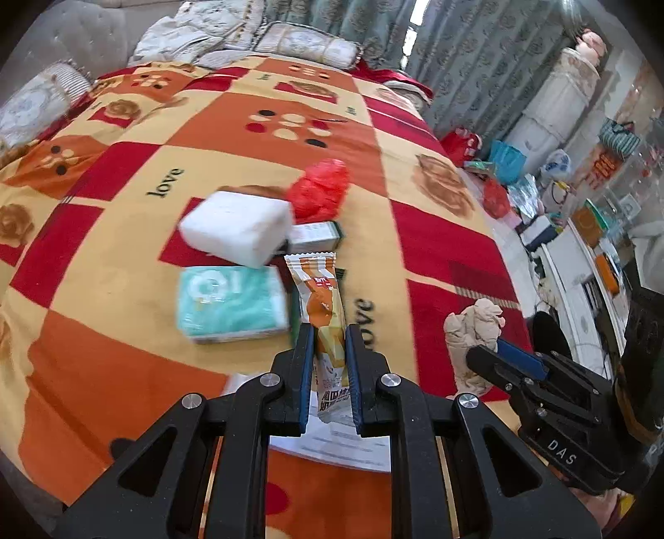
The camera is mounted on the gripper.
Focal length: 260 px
1. What depth does the camera see the spot at pixel [416, 358] at?
around 8.5 inches
2. Is the spot at pixel [284, 190] farther from the camera than the spot at pixel [244, 350]?
yep
3. Work out how far the spot at pixel [323, 103] is from the spot at pixel [244, 350].
around 21.7 inches
4. Pick the nearer of the spot at pixel [401, 165] and the spot at pixel [377, 329].
the spot at pixel [377, 329]
5. Please report how much more distance separates the camera from the spot at pixel [323, 103] than from the spot at pixel [139, 176].
around 10.4 inches
6. Estimate how far the spot at pixel [284, 190] lies from the spot at pixel [401, 165] in the physical scene.
around 9.7 inches
7. How far is it from the spot at pixel [139, 176] over to the spot at pixel [377, 329]?
around 12.8 inches
